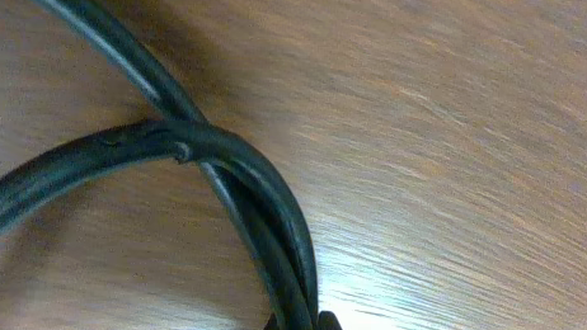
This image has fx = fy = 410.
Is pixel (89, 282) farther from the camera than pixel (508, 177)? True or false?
false

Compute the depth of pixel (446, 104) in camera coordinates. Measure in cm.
9.5 cm

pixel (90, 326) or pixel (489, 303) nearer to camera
pixel (90, 326)

